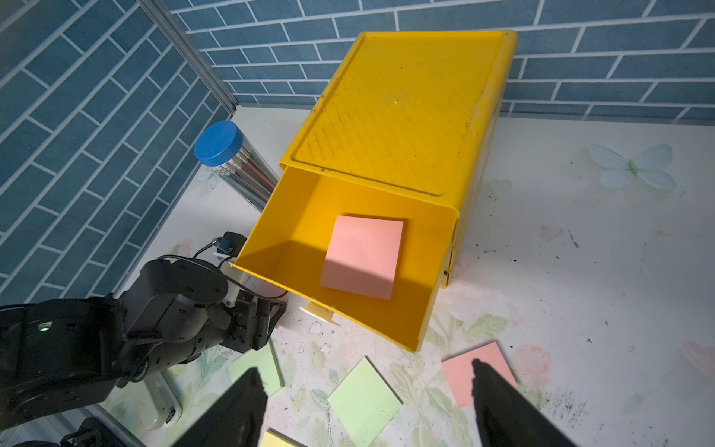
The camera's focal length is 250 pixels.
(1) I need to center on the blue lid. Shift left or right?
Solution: left
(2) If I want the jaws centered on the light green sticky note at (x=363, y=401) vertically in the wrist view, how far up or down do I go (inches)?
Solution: down by 10.5
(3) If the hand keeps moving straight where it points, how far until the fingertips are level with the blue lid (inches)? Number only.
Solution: 11.4
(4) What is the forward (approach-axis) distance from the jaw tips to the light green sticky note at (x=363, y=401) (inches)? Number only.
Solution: 6.1
